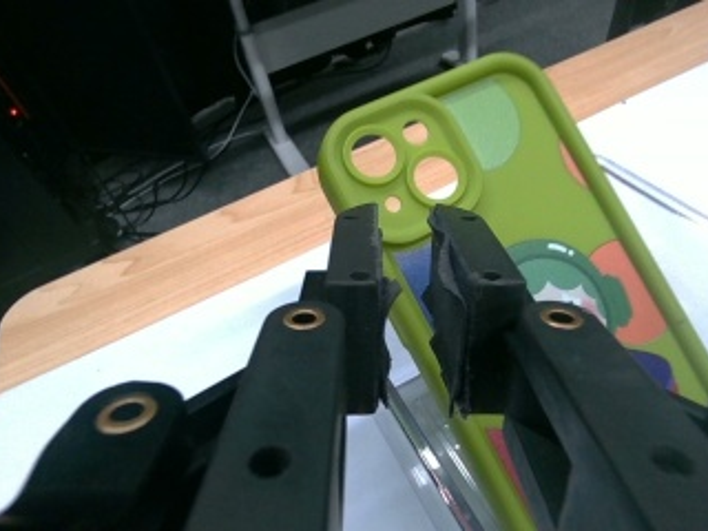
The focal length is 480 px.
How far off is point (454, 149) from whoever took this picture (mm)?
136
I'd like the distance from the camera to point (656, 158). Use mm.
256
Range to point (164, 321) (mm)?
246
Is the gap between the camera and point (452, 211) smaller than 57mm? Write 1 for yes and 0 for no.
0
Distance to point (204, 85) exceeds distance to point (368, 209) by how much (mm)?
1625
